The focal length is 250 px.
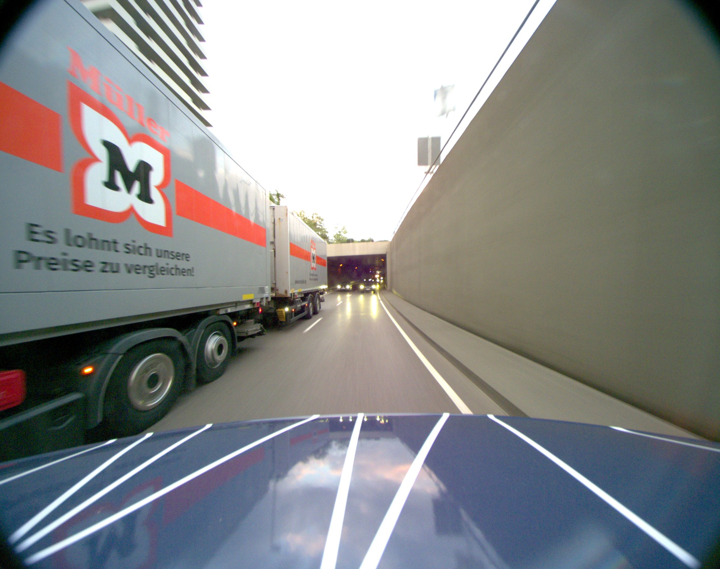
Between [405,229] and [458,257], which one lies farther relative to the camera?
[405,229]

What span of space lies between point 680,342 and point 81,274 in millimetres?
4930

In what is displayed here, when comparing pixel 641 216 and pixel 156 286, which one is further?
pixel 156 286

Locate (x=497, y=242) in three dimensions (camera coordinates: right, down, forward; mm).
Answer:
(2634, -859, 4890)

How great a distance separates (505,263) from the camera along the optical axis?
4.58m

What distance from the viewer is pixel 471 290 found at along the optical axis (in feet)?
19.8

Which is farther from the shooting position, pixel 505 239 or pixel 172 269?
pixel 505 239

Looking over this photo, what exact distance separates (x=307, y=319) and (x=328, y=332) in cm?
236

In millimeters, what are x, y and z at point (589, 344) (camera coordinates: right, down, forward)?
(2564, 646, 2849)

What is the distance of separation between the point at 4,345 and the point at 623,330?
497cm

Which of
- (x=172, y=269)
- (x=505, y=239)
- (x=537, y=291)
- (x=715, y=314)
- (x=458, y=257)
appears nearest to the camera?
(x=715, y=314)

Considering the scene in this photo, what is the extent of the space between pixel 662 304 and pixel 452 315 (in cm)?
523

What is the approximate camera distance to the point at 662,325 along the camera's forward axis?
2.17m

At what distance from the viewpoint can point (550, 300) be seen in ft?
11.4

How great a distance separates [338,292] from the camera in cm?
3420

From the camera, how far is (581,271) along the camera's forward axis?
296cm

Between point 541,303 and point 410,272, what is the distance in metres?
11.0

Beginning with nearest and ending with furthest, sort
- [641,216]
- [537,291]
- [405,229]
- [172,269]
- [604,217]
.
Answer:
[641,216] < [604,217] < [172,269] < [537,291] < [405,229]

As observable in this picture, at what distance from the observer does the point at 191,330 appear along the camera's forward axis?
3792mm

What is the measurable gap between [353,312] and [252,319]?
8.56 metres

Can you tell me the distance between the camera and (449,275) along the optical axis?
24.8 ft

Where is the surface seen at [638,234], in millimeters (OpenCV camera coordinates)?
(2587, -490, 2364)

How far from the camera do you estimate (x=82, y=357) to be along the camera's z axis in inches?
95.6
